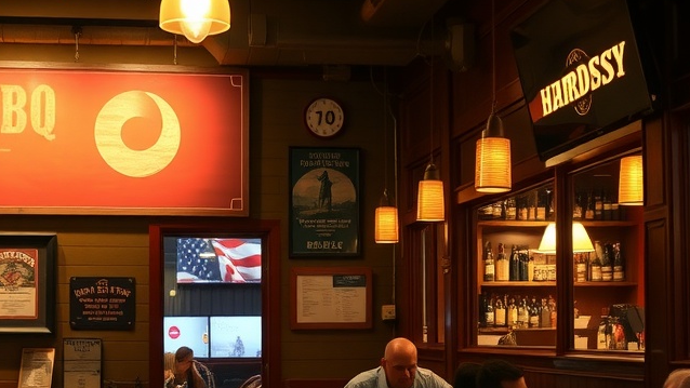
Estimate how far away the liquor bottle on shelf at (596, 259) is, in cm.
588.3
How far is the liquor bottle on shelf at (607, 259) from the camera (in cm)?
582.8
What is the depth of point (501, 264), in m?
7.055
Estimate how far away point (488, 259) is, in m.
7.211
